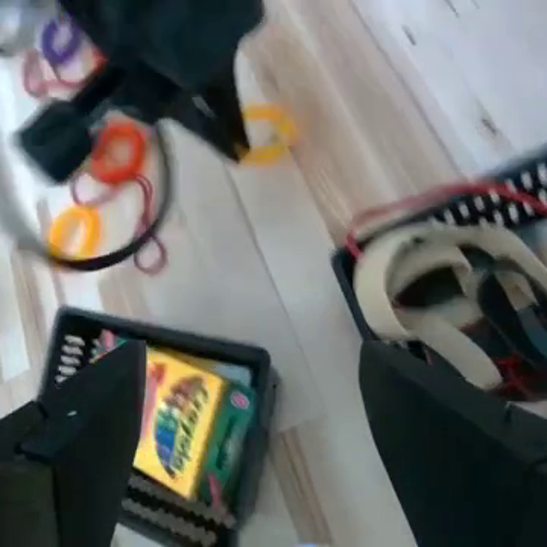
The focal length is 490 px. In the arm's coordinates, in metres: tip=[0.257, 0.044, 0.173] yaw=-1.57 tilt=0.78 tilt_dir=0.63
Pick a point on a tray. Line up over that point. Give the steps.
Tray: at (151, 500)
Going straight down, the gripper lands at: (399, 383)
Error right in the picture ≈ -0.140 m
Error up in the picture ≈ -0.068 m
Picture right, in the arm's axes = (cos(yaw), sin(yaw)) = (cos(-1.57), sin(-1.57)) = (0.001, -1.000)
Picture up, in the arm's axes = (-sin(yaw), cos(yaw)) = (1.000, 0.001)
Move = error right · picture right + error up · picture up = -0.140 · (0.001, -1.000) + (-0.068) · (1.000, 0.001) = (-0.068, 0.140) m
Goal = tip + move = (0.257, 0.044) + (-0.068, 0.140) = (0.189, 0.184) m
Distance to move = √((-0.068)² + 0.140²) = 0.156 m
Lined up already (within 0.02 m)? 0.156 ≥ 0.02, so no
